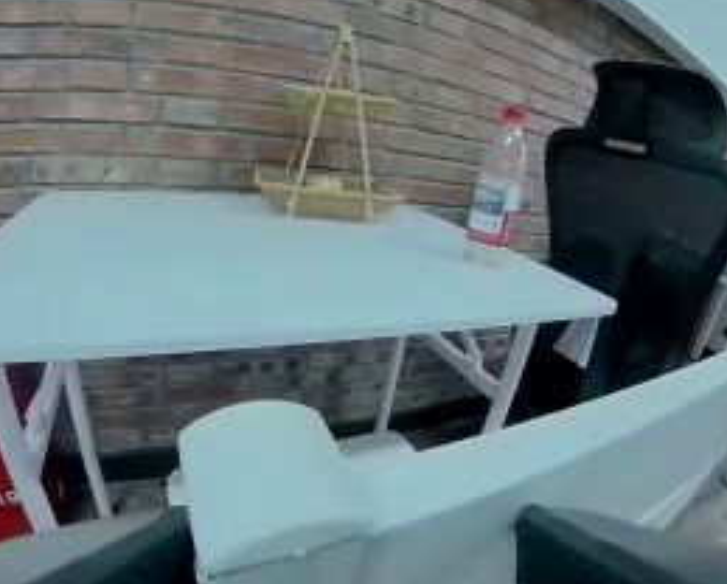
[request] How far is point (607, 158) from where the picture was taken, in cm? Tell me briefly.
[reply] Seen from the camera, point (607, 158) lies at a depth of 80.6 centimetres.
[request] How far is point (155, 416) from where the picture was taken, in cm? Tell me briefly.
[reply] Seen from the camera, point (155, 416) lies at a depth of 95.2 centimetres.
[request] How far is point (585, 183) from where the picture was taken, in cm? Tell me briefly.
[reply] Seen from the camera, point (585, 183) lies at a depth of 88.5 centimetres.
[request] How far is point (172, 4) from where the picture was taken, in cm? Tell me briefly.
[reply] Seen from the camera, point (172, 4) lies at a depth of 65.5 centimetres.
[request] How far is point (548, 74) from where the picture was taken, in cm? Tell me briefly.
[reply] Seen from the camera, point (548, 74) lies at a depth of 106.8 centimetres.
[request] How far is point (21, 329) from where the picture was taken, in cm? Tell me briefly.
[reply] Seen from the camera, point (21, 329) lies at a depth of 26.3 centimetres.
